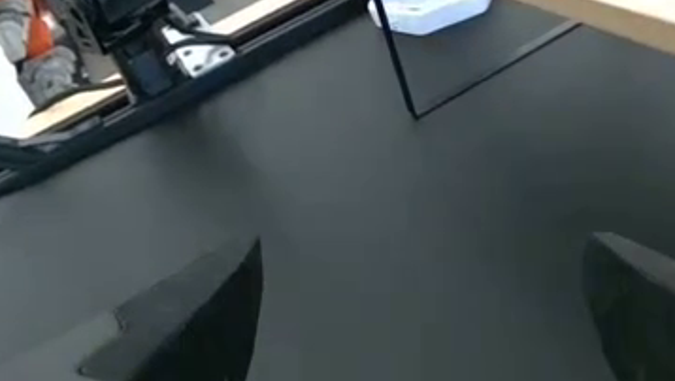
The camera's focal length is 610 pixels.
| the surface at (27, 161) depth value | 588 millimetres |
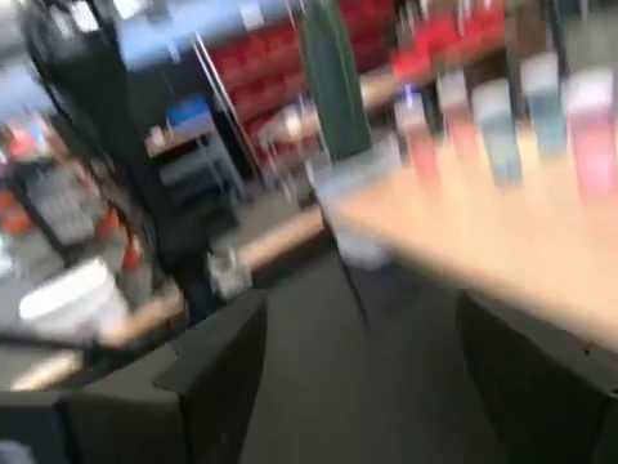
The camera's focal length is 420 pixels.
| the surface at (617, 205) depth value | 238 millimetres |
